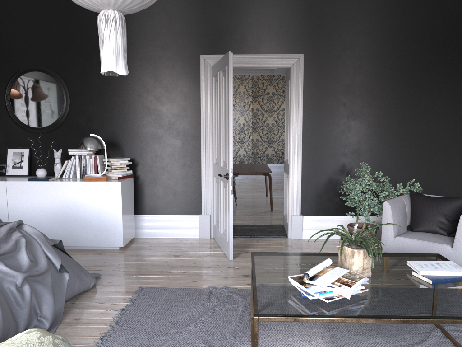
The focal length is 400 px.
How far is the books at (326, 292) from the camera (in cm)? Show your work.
Endpoints: (294, 286), (367, 290)
True span: about 42.3 cm
Span in the image = sqrt((367 - 294)^2 + (290 - 286)^2) = 73 px
Distance from the camera = focal length * true span / span in the image = 400 * 42.3 / 73 = 231.8 cm
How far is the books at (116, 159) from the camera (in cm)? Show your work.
Endpoints: (102, 160), (130, 158)
True span: about 37.8 cm
Span in the image = sqrt((130 - 102)^2 + (160 - 158)^2) = 28 px
Distance from the camera = focal length * true span / span in the image = 400 * 37.8 / 28 = 540.0 cm
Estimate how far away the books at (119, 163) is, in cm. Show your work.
Endpoints: (107, 163), (132, 162)
True span: about 33.8 cm
Span in the image = sqrt((132 - 107)^2 + (163 - 162)^2) = 25 px
Distance from the camera = focal length * true span / span in the image = 400 * 33.8 / 25 = 540.8 cm
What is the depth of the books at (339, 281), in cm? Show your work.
Endpoints: (303, 275), (368, 279)
True span: about 37.6 cm
Span in the image = sqrt((368 - 303)^2 + (279 - 275)^2) = 65 px
Distance from the camera = focal length * true span / span in the image = 400 * 37.6 / 65 = 231.4 cm
